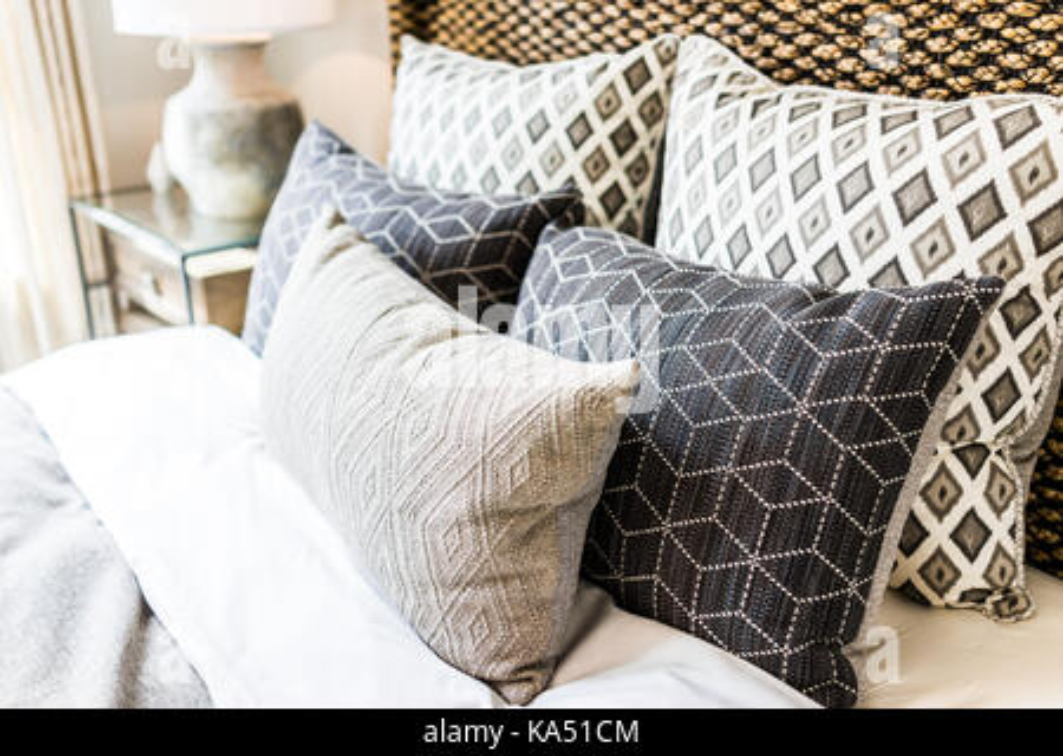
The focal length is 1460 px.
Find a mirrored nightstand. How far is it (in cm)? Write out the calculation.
Position in the image: (164, 263)
Edges: (79, 246), (249, 279)
Apparent size = √((249 - 79)² + (279 - 246)²) = 173 px
Real size ≈ 32.7 cm
Depth = focal length × real size / apparent size = 1460 × 32.7 / 173 = 276.0 cm
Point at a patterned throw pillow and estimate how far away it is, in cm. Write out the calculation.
Position in the image: (442, 454)
Edges: (305, 246), (561, 643)
Apparent size = √((561 - 305)² + (643 - 246)²) = 472 px
Real size ≈ 54.4 cm
Depth = focal length × real size / apparent size = 1460 × 54.4 / 472 = 168.3 cm
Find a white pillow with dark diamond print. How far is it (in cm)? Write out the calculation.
Position in the image: (535, 126)
Edges: (393, 116), (662, 133)
Apparent size = √((662 - 393)² + (133 - 116)²) = 270 px
Real size ≈ 41.2 cm
Depth = focal length × real size / apparent size = 1460 × 41.2 / 270 = 222.8 cm
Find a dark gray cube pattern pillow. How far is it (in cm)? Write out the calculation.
Position in the image: (754, 440)
Edges: (612, 232), (853, 700)
Apparent size = √((853 - 612)² + (700 - 232)²) = 526 px
Real size ≈ 60.6 cm
Depth = focal length × real size / apparent size = 1460 × 60.6 / 526 = 168.2 cm
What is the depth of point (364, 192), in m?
2.20
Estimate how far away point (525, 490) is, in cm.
163.8
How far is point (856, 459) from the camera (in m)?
1.65
